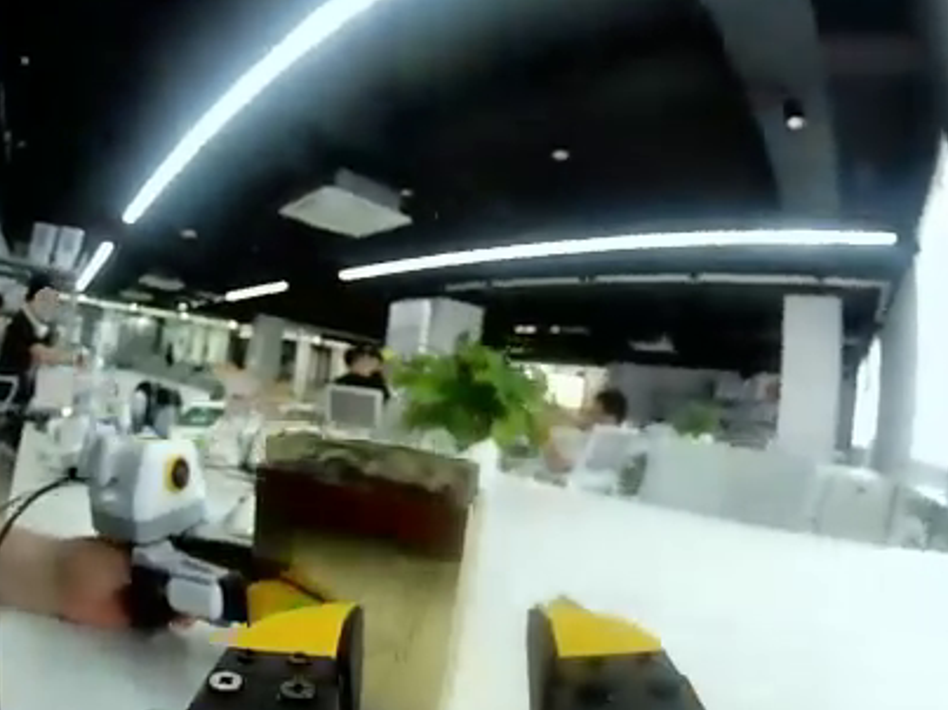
In the real world, how wide is the plant at [469, 393]? I need it in metres. Number only.
0.297
please estimate depth for the plant at [469, 393]
I need it in metres. Number only.
0.998
